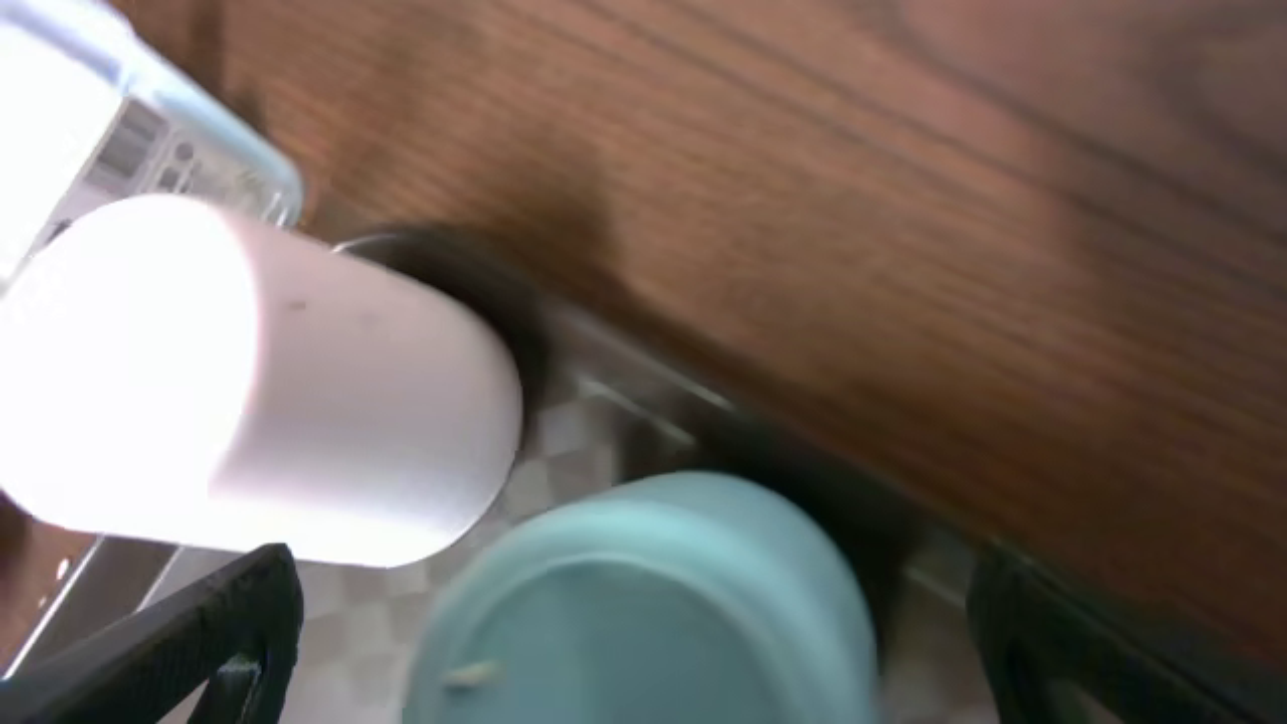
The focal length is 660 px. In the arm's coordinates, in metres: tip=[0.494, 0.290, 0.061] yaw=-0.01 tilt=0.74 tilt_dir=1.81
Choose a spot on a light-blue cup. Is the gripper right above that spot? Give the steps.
Light-blue cup: at (644, 604)
Going straight down, the gripper lands at: (636, 598)
Error right in the image ≈ 0.005 m
Error up in the image ≈ 0.000 m
Image right, in the arm's axes = (cos(yaw), sin(yaw)) = (cos(-0.01), sin(-0.01)) = (1.000, -0.010)
Image up, in the arm's axes = (-sin(yaw), cos(yaw)) = (0.010, 1.000)
Move = error right × image right + error up × image up = 0.005 × (1.000, -0.010) + 0.000 × (0.010, 1.000) = (0.005, 0.000) m
New position = tip + move = (0.494, 0.290) + (0.005, 0.000) = (0.499, 0.290) m
Distance to move = √(0.005² + 0.000²) = 0.005 m
Lined up (within 0.02 m)? 0.005 < 0.02, so yes
